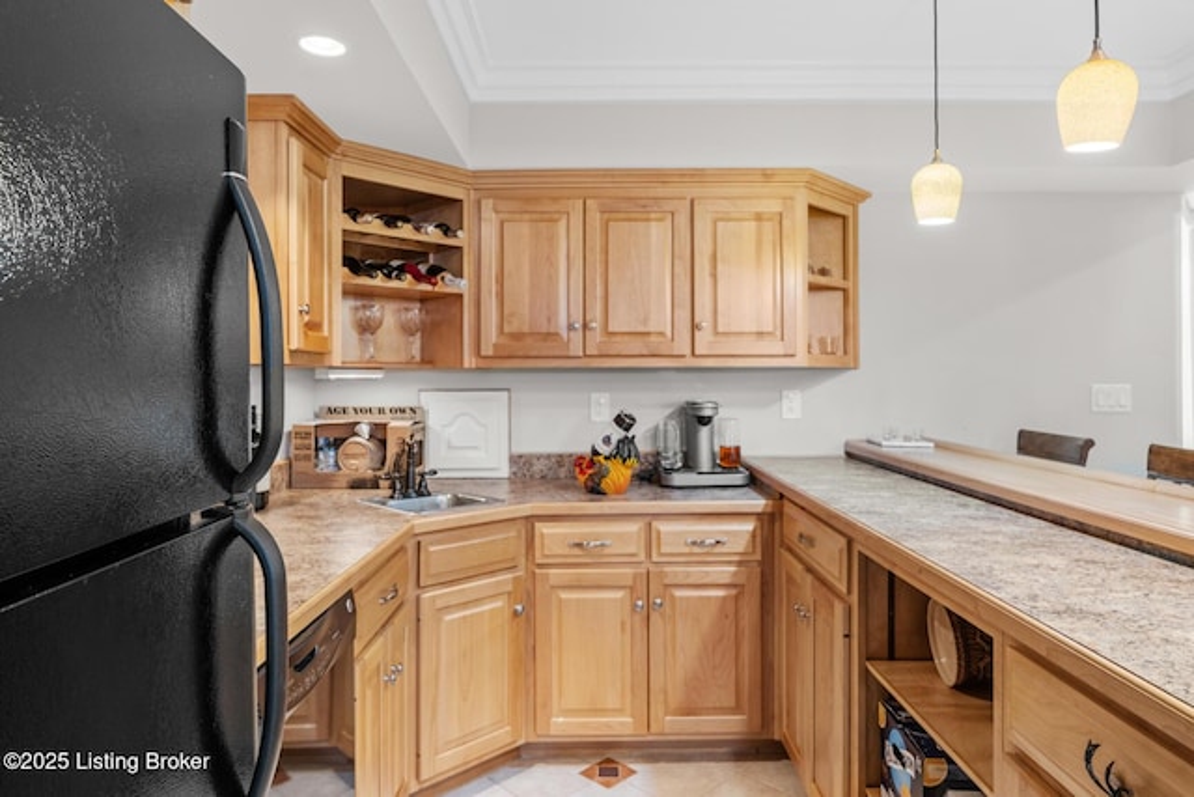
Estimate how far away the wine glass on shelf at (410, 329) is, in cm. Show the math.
Endpoints: (410, 303), (410, 361)
Physical size ≈ 24.1 cm
Size in pixels = 361 − 303 = 58 px
Focal length ≈ 680 px
Depth = focal length × physical size ÷ size in pixels = 680 × 24.1 ÷ 58 = 282.6 cm
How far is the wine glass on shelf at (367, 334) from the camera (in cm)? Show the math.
Endpoints: (368, 300), (368, 361)
Physical size ≈ 23.9 cm
Size in pixels = 361 − 300 = 61 px
Depth = focal length × physical size ÷ size in pixels = 680 × 23.9 ÷ 61 = 266.4 cm
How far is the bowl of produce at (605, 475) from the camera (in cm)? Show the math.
Endpoints: (573, 463), (636, 471)
Physical size ≈ 23.3 cm
Size in pixels = √((636 − 573)² + (471 − 463)²) = 64 px
Depth = focal length × physical size ÷ size in pixels = 680 × 23.3 ÷ 64 = 247.6 cm
